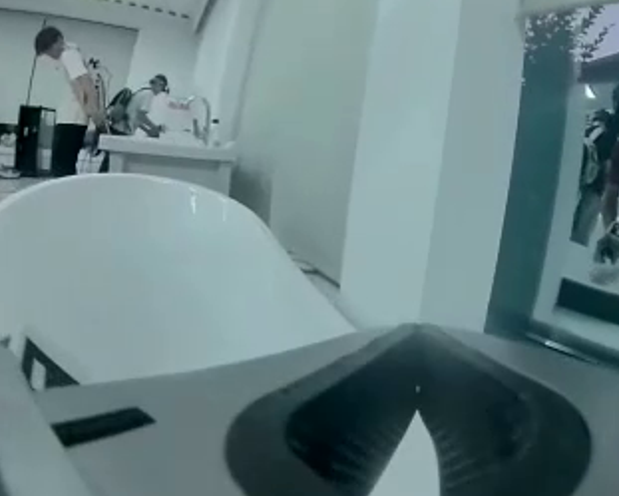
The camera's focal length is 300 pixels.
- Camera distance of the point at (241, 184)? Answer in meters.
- 1.753 m
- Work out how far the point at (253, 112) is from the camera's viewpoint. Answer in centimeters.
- 158.9 cm
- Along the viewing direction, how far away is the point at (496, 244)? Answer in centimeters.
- 46.6 cm
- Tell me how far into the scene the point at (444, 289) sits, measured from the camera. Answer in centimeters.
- 42.7 cm
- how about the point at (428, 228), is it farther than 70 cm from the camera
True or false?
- false
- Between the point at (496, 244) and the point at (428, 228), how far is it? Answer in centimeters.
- 19.7 cm
